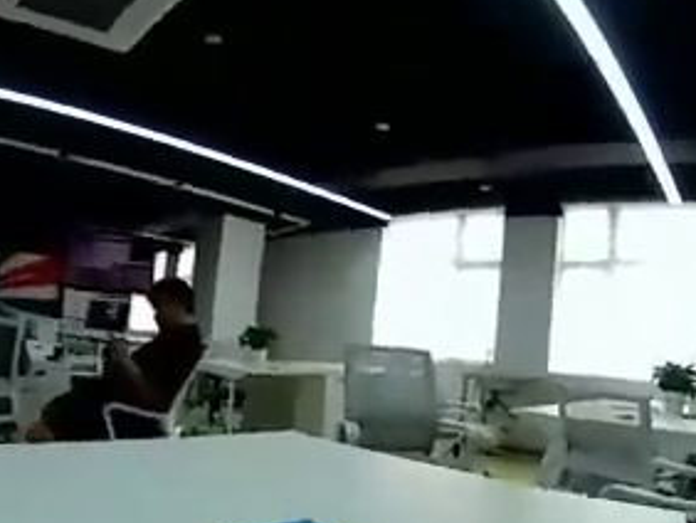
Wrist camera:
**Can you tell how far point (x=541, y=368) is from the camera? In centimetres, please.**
Point (x=541, y=368) has a depth from the camera of 468.3 cm.

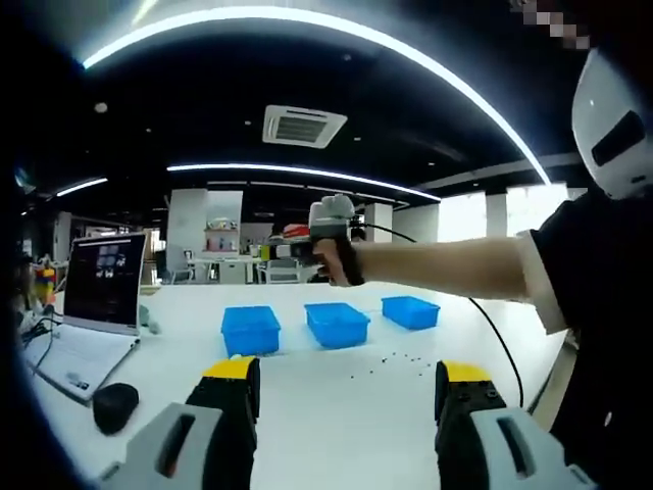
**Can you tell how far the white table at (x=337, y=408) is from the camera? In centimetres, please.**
The white table at (x=337, y=408) has a depth from the camera of 23.9 cm.

